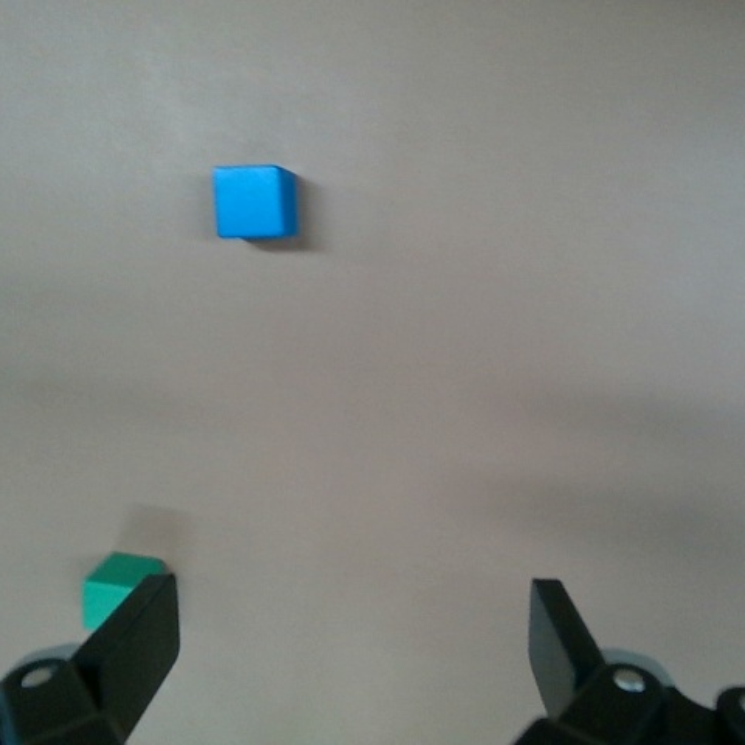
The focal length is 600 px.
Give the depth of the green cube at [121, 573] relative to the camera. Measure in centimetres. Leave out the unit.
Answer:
53.1
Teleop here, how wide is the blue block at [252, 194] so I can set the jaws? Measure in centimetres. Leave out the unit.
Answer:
6.0
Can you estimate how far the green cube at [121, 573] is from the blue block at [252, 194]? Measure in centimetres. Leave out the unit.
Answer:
35.3
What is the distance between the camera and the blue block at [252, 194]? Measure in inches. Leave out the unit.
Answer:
16.8
